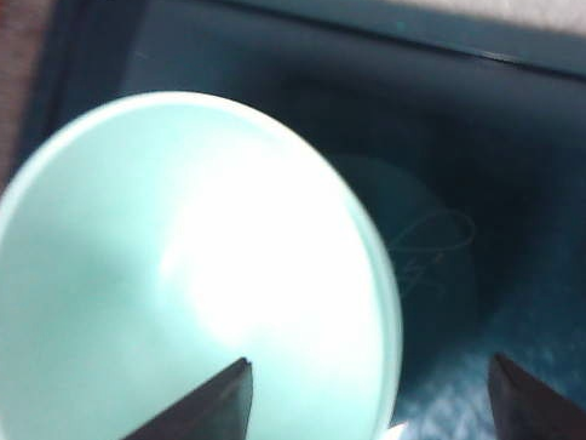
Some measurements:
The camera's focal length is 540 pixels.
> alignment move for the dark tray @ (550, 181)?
Right 51 mm, up 32 mm.
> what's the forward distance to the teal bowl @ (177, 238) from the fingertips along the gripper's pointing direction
67 mm.
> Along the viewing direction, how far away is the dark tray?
157 mm.
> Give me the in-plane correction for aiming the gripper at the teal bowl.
Left 65 mm, up 7 mm.
